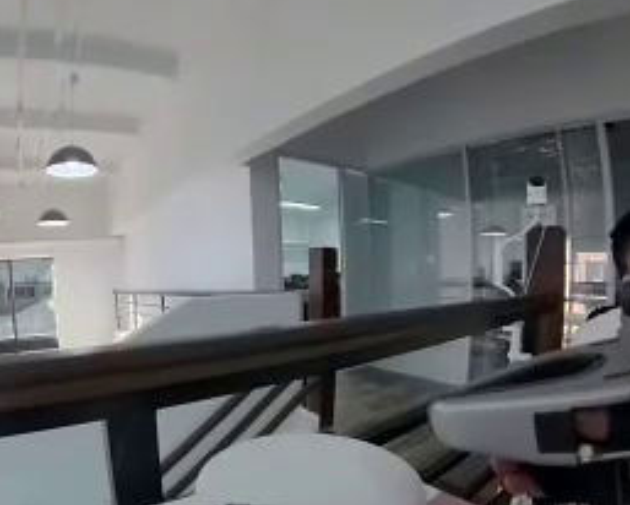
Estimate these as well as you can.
I want to know how far the point at column 334, row 498 is from the camera. Use meters. Roughly is fine. Return JSON. -> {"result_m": 0.2}
Between the point at column 79, row 82 and the point at column 251, row 140, which is nearer the lens? Return JSON. -> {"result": "point at column 251, row 140"}
Could you estimate how far the point at column 99, row 67 is from the camera, in meters? Roughly is fine. Return JSON. -> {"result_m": 3.5}
Between the point at column 163, row 8 and the point at column 79, row 82, what's the distance, in meters? Roughly is fine. Return JSON. -> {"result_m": 1.5}
